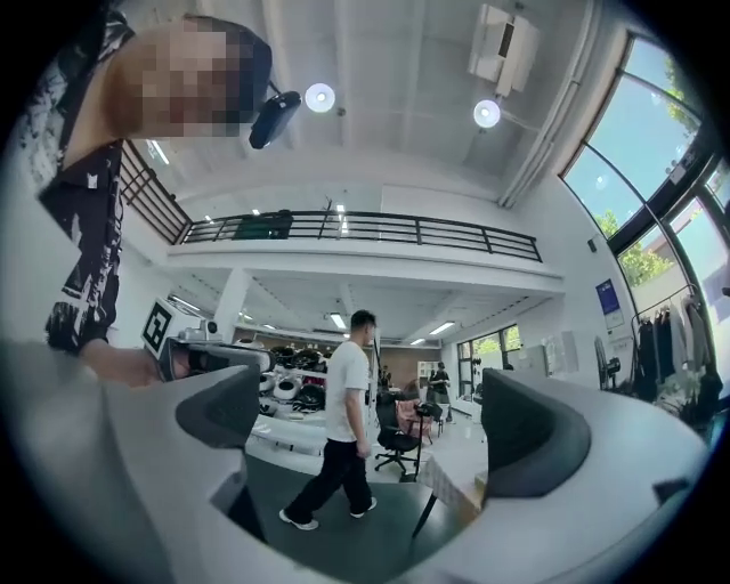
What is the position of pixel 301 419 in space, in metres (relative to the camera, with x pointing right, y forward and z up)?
(-1.056, 2.398, -2.185)

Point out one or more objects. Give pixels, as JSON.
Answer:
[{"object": "distant bystander", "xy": [339, 434]}]

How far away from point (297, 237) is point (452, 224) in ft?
10.111

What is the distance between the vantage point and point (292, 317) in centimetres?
588.4

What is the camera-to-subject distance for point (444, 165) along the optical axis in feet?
12.833

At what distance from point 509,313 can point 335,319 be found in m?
4.623

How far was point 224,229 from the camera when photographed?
3384 mm

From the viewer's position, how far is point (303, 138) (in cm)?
382.5

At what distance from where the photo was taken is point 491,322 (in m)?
4.590

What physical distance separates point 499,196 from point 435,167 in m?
1.880

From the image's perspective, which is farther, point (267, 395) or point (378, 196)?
point (378, 196)

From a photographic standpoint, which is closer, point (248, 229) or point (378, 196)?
point (248, 229)

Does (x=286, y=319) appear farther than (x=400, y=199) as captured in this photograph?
Yes

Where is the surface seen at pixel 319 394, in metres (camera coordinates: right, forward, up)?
(-0.576, 1.984, -1.353)

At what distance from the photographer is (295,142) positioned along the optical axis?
12.543 feet

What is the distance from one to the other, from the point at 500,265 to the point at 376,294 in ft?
7.935

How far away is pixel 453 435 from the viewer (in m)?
3.309

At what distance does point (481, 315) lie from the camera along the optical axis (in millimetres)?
4481
